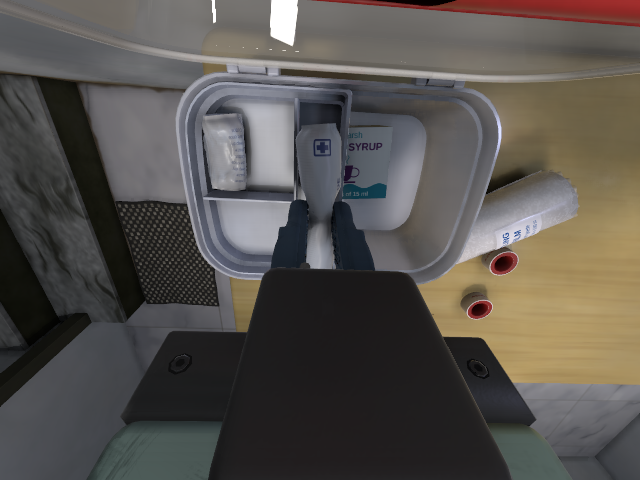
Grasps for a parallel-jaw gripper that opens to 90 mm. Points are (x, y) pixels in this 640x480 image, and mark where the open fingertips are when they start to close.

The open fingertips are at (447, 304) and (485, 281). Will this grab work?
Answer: No

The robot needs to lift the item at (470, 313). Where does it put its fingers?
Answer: [[456, 313], [493, 291]]

